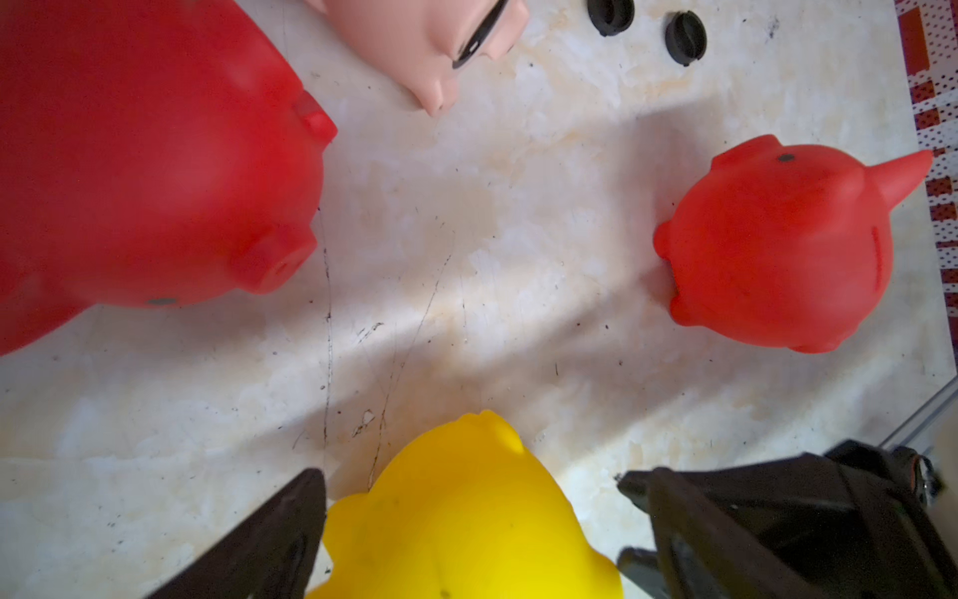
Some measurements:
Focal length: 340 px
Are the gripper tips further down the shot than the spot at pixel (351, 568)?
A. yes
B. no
B
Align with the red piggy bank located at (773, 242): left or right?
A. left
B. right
B
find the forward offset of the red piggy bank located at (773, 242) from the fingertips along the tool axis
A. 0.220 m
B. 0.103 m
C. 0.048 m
B
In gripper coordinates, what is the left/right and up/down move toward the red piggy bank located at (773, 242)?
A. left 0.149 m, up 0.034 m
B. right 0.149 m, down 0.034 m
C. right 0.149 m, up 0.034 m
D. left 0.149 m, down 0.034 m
C
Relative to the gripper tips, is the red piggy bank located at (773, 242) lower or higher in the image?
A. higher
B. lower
A
